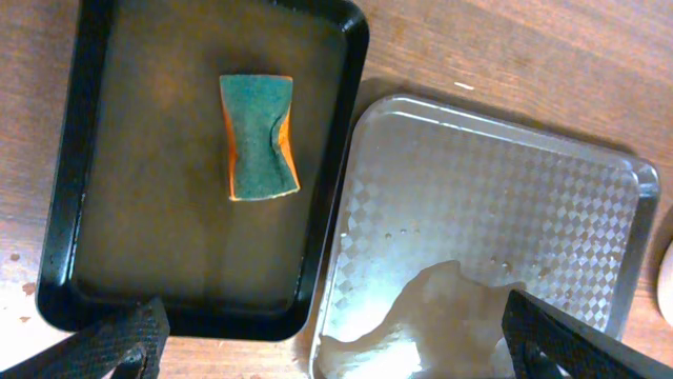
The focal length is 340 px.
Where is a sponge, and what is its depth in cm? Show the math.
Position in the image: (256, 94)
Edge pixels: (255, 75), (264, 199)
Span in the image = √((264 − 255)² + (199 − 75)²) = 124 px
True span ≈ 9.4 cm
Depth = focal length × true span ÷ span in the image = 340 × 9.4 ÷ 124 = 25.8 cm
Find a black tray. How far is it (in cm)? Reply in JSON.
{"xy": [223, 256], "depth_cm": 29.2}
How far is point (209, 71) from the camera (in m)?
0.269
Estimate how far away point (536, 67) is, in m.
0.363
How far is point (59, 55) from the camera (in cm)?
24.3
